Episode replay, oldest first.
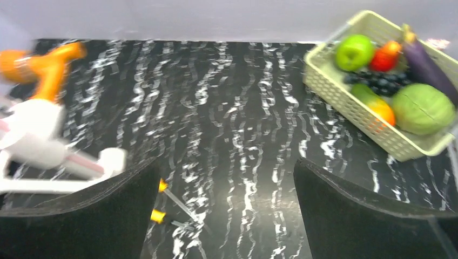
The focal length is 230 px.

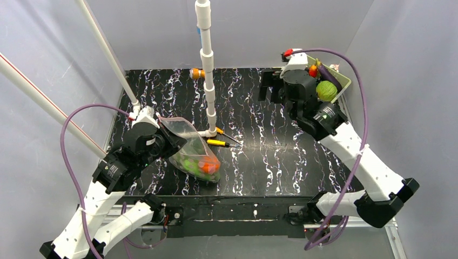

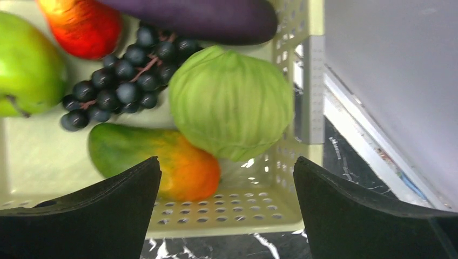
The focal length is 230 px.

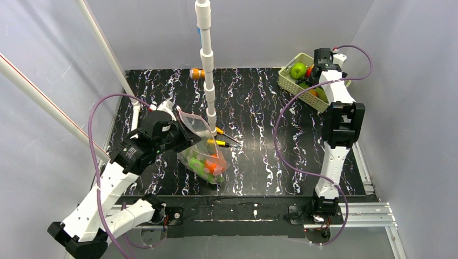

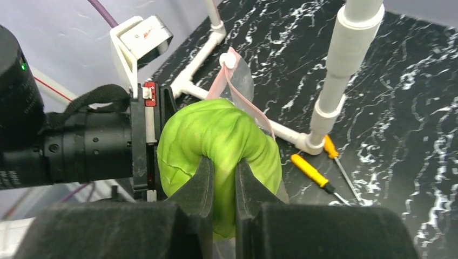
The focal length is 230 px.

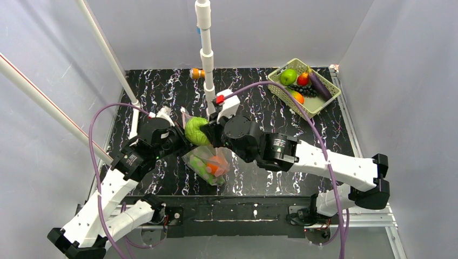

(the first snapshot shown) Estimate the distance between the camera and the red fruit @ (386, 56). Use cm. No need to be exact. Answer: 51
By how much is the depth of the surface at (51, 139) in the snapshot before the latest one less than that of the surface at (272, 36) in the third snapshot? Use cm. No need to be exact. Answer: 6
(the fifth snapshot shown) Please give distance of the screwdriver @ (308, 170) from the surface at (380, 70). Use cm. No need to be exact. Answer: 29
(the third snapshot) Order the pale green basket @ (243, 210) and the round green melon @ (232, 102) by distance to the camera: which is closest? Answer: round green melon
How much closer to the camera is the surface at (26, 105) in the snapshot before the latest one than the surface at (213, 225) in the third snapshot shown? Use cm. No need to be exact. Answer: 4
